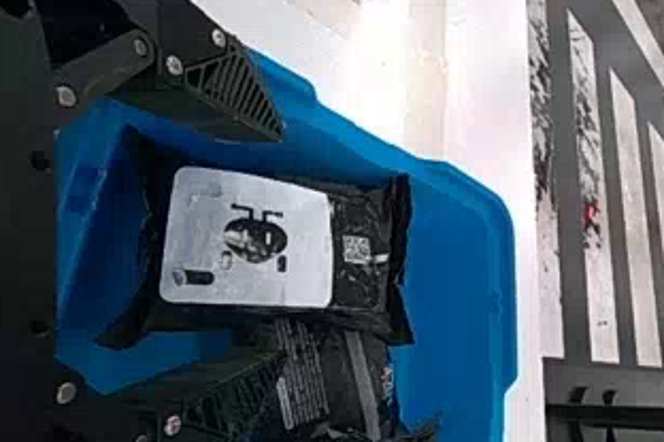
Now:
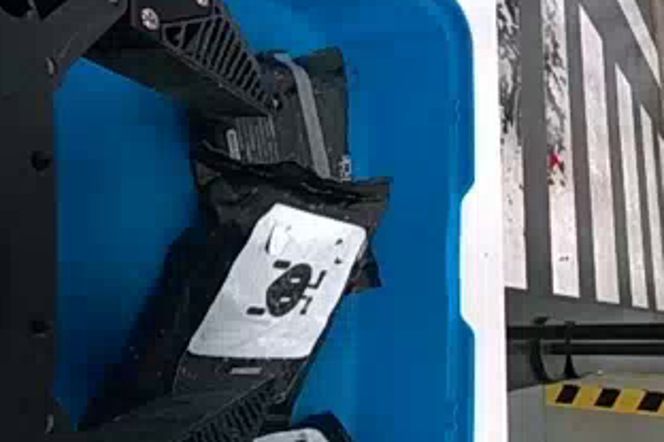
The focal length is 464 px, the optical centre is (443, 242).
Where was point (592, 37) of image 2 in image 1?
[624, 98]
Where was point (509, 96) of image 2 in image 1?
[543, 164]
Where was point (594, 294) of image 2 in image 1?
[635, 358]
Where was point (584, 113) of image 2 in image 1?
[618, 174]
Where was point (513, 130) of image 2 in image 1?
[548, 197]
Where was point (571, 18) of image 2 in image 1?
[602, 82]
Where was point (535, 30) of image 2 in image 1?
[566, 98]
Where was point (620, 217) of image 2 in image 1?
[659, 276]
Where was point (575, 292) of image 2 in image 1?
[615, 358]
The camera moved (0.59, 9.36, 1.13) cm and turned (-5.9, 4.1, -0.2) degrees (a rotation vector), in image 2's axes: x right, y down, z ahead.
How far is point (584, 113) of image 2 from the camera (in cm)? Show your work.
In image 1: (618, 174)
Lens distortion: small
Without the rotation = (618, 174) rotated by (5.9, -4.1, 0.2) degrees = (584, 127)
Disparity in y = 127 - 113 = 14 px
Pixels from centre = 127 - 242 = -115 px
Depth = (focal length * move down - pixels from centre * move ahead) / disparity = (464 * 9.36 - (-115) * 1.13) / 14 = (4343.04 - (-129.95)) / 14 = 4472.99 / 14 = 319.5 cm
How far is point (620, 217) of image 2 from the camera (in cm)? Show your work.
In image 1: (659, 276)
Lens distortion: small
Without the rotation = (659, 276) rotated by (5.9, -4.1, 0.2) degrees = (619, 229)
Disparity in y = 229 - 217 = 12 px
Pixels from centre = 229 - 242 = -13 px
Depth = (focal length * move down - pixels from centre * move ahead) / disparity = (464 * 9.36 - (-13) * 1.13) / 12 = (4343.04 - (-14.69)) / 12 = 4357.73 / 12 = 363.1 cm
